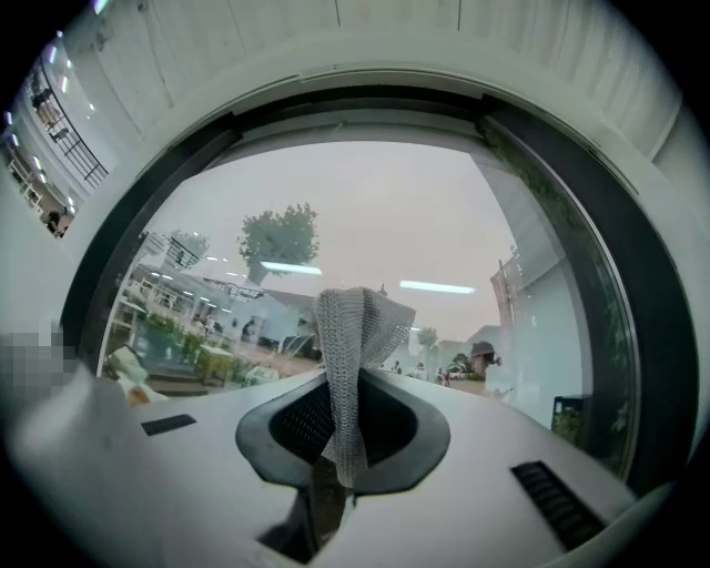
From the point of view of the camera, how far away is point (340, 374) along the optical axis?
223mm
